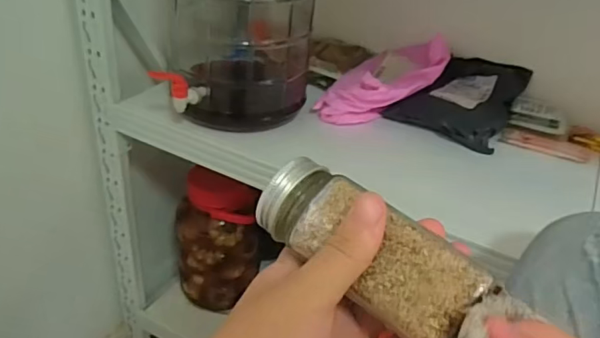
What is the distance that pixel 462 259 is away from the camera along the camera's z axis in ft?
0.687

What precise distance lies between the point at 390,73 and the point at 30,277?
2.340ft

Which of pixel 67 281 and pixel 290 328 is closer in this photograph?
pixel 290 328

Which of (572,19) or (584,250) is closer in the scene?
(584,250)

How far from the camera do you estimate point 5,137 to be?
755 millimetres

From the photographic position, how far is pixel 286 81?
30.22 inches

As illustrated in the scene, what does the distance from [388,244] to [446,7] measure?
1112mm

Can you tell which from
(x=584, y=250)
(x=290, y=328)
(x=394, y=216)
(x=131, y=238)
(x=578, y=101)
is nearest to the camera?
(x=290, y=328)

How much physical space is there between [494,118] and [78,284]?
81.8 cm

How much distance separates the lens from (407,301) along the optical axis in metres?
0.208

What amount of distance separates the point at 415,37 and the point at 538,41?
271mm

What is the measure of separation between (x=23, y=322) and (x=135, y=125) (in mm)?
397

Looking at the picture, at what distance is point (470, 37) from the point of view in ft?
4.001

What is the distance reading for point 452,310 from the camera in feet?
0.665

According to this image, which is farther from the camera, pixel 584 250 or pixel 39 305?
pixel 39 305

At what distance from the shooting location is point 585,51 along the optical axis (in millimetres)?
1112

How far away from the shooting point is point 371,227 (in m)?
0.208

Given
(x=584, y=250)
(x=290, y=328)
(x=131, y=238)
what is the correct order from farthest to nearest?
(x=131, y=238), (x=584, y=250), (x=290, y=328)

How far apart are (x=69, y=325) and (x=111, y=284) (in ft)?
0.377

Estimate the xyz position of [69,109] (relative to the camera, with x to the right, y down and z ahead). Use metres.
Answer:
(-0.395, -0.102, 0.893)

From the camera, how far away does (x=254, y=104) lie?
752mm

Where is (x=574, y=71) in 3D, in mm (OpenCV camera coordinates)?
(601, -214, 1139)

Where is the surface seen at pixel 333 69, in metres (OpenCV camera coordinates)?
(0.061, -0.180, 0.936)
